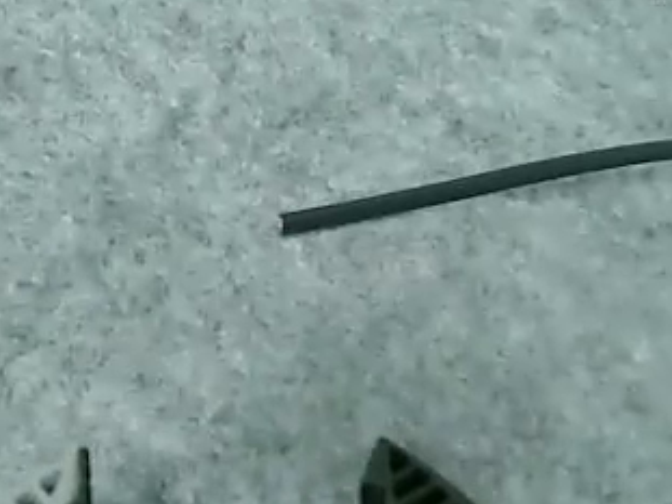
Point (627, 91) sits 22 cm from the camera.
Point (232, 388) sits 16 cm from the camera.
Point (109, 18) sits 18 cm from the camera.
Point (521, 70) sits 21 cm from the camera.
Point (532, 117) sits 21 cm from the camera.
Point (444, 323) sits 18 cm from the camera.
